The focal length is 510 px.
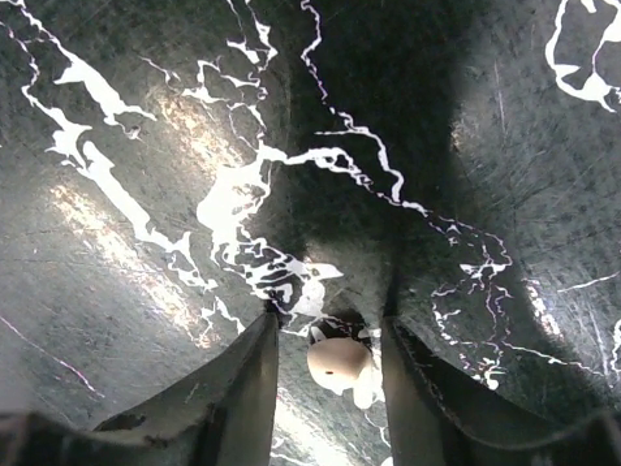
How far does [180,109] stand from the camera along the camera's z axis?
0.12 m

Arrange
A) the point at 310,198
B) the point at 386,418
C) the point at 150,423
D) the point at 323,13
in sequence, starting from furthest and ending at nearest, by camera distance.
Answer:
the point at 386,418
the point at 310,198
the point at 323,13
the point at 150,423

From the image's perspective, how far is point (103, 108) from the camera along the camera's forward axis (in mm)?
121

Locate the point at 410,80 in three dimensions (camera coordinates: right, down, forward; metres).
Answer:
(0.022, -0.033, 0.112)

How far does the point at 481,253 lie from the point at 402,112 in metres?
0.04

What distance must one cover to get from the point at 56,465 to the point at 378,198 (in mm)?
99

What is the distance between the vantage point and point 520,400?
0.16m

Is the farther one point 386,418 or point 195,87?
point 386,418

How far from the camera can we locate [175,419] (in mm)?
76

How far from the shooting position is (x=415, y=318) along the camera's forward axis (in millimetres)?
146

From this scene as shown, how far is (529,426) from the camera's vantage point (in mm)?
68

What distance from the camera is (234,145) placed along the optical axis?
0.12 metres

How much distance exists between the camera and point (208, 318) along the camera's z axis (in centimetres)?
15.2

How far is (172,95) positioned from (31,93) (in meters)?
0.03

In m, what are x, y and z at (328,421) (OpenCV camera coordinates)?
(0.006, 0.065, 0.173)

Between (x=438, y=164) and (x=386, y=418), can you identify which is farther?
(x=386, y=418)

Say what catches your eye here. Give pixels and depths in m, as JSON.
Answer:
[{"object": "small cream earbud", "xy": [340, 358], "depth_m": 0.149}]
